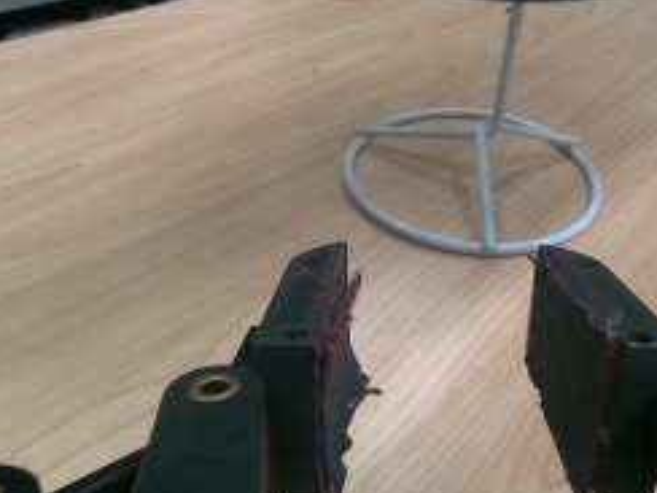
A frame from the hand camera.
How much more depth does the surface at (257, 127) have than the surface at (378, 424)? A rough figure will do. roughly 16 centimetres
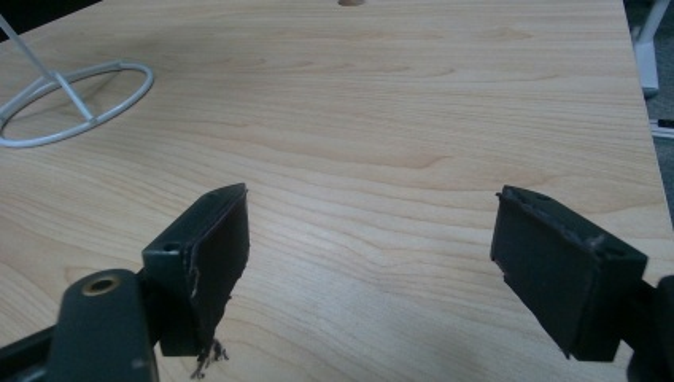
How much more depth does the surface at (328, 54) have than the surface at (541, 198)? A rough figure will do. roughly 22 centimetres
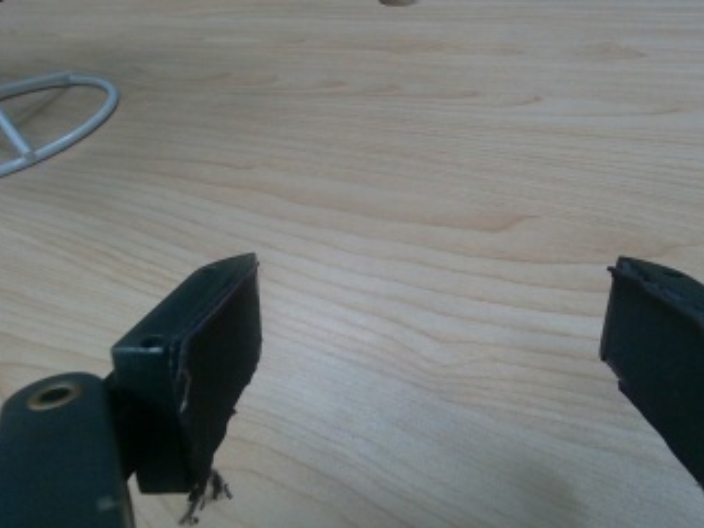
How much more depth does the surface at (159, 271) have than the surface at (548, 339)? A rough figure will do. roughly 5 centimetres
